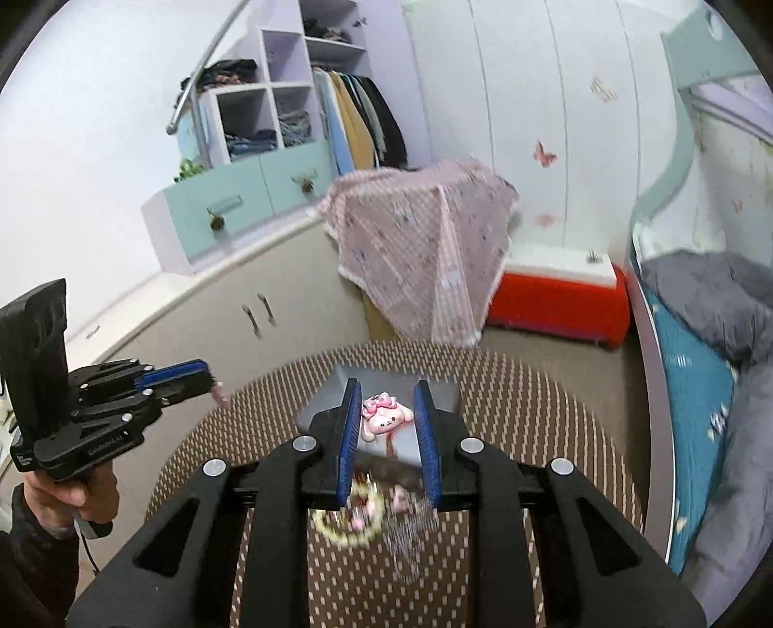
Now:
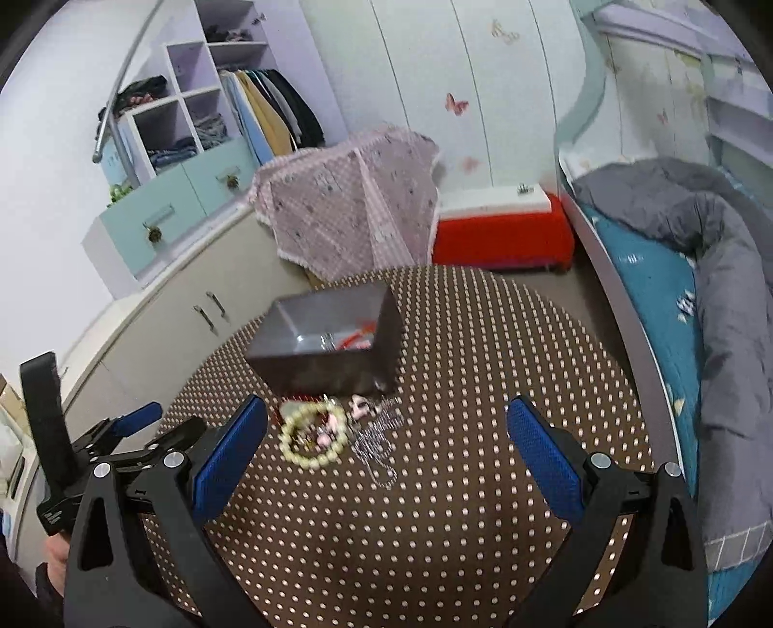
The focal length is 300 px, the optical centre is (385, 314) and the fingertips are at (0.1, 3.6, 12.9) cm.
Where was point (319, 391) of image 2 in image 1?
[363, 469]
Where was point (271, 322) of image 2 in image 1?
[327, 384]
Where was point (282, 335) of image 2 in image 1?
[333, 391]
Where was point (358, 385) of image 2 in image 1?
[402, 478]
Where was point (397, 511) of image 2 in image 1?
[410, 601]
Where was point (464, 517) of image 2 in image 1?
[465, 619]
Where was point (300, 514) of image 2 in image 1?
[318, 583]
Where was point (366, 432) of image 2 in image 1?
[400, 526]
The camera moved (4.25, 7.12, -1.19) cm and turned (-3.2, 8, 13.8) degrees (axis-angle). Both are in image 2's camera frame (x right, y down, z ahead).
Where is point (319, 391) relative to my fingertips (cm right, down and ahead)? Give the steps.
Match in image 1: (363, 469)
Lens distortion: too large to triangulate
Estimated depth: about 28.5 cm
Right of the camera: about -6.5 cm
Down from the camera: about 7.6 cm
From the fingertips = (right, down, depth) - fingertips = (-6.5, 7.6, 28.5) - (0.1, 3.6, 12.9) = (-6.6, 4.0, 15.6) cm
Would the fingertips close on that exact spot? no
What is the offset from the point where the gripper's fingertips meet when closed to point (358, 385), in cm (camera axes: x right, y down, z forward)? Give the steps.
Match in image 1: (402, 478)
Lens distortion: too large to triangulate
Estimated depth: about 26.6 cm
Right of the camera = (x - centre x) * depth / focal length = (358 - 385) * 26.6 / 300 = -2.4 cm
Down from the camera = (y - centre y) * depth / focal length = (385 - 314) * 26.6 / 300 = 6.3 cm
From the fingertips = (right, down, depth) - fingertips = (-2.4, 6.3, 26.6) - (0.1, 3.6, 12.9) = (-2.5, 2.7, 13.7) cm
Would the fingertips close on that exact spot? no
